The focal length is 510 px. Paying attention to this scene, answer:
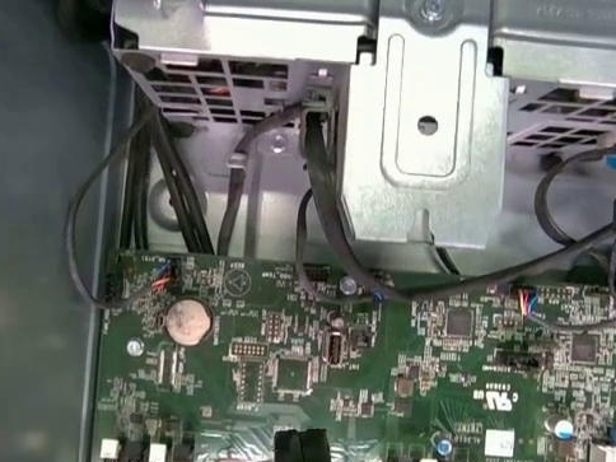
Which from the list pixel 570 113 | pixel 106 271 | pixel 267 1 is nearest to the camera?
pixel 267 1

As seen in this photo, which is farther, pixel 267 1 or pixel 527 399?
pixel 527 399

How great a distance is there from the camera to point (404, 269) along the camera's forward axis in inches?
9.65

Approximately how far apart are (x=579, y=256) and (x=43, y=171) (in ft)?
0.783

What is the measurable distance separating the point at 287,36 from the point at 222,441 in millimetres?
173

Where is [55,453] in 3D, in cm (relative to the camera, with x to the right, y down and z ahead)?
(-9.8, 8.7, 18.6)

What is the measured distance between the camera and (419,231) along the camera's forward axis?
0.500 feet

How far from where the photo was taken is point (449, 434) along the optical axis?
0.232m

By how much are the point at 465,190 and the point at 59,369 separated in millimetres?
158

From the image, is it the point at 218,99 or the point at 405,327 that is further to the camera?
the point at 405,327

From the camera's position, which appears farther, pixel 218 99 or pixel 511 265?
pixel 511 265

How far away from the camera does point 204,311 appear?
221 millimetres

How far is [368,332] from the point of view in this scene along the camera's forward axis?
0.230m

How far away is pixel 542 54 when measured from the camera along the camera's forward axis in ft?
0.521

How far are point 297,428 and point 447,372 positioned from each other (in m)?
0.073

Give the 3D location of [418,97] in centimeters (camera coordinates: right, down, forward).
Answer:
(3.3, -4.0, 15.3)

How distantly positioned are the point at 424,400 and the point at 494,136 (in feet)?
0.429

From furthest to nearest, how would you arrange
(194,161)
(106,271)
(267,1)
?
(194,161) → (106,271) → (267,1)

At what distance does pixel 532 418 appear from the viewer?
23.6 centimetres

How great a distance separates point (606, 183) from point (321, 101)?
164 mm

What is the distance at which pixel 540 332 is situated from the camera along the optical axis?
238 mm

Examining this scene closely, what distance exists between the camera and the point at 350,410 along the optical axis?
0.230 m

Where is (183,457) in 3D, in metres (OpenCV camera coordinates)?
(-0.052, 0.096, 0.207)
